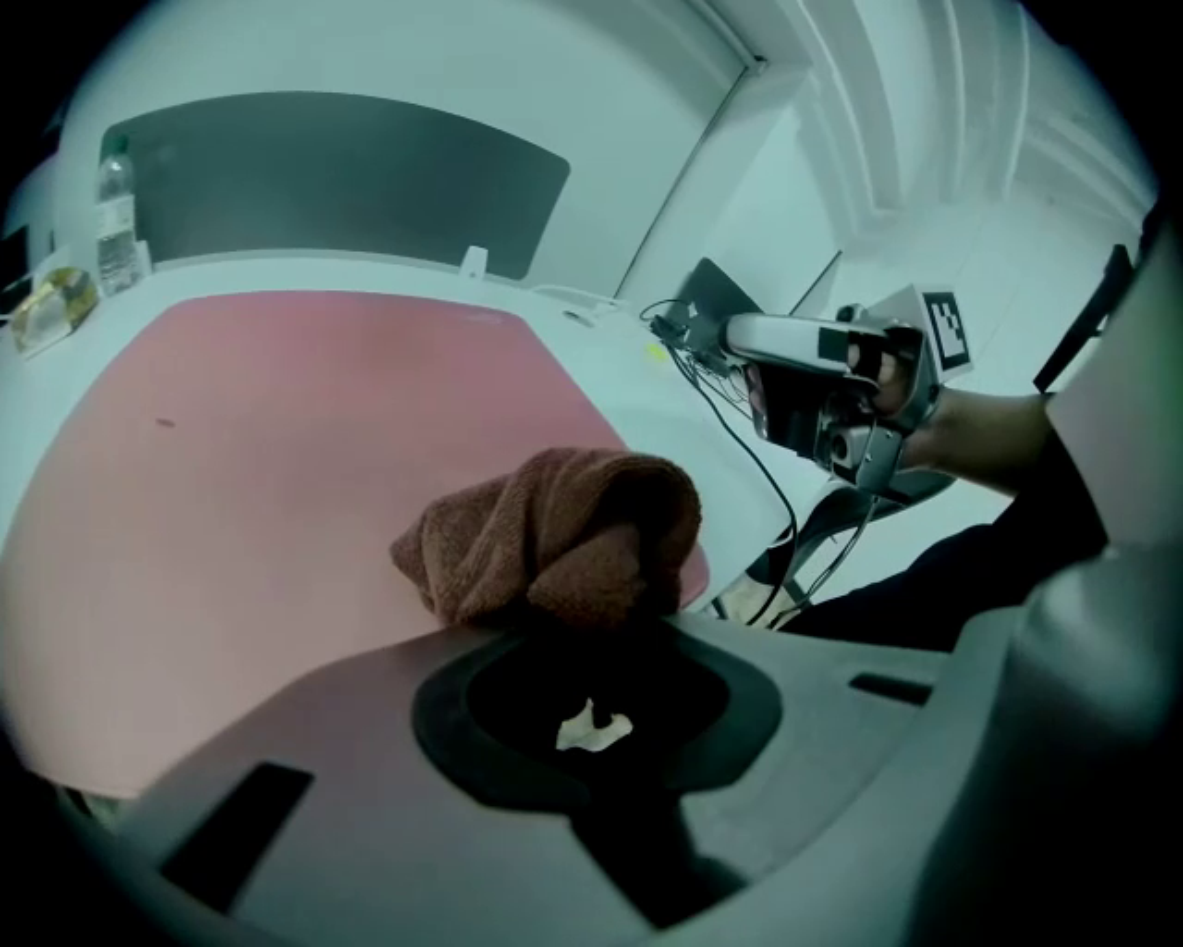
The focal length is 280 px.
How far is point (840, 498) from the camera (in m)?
0.648
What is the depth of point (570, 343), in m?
0.370
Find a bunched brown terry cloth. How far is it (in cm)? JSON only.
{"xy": [553, 537], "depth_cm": 8.5}
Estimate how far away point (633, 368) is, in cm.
40.6
